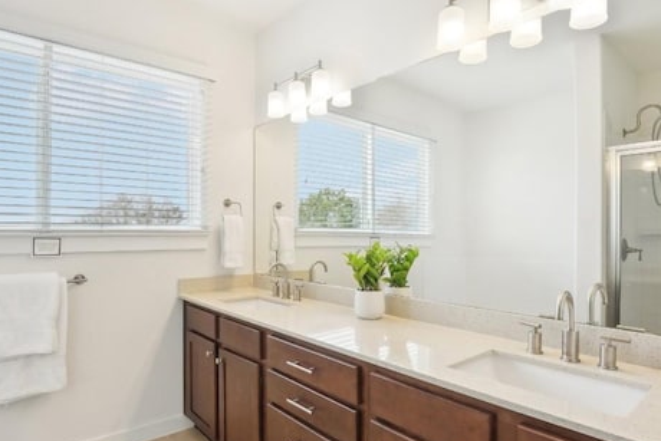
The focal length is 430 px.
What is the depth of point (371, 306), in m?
1.991
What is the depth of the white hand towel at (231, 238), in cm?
275.4
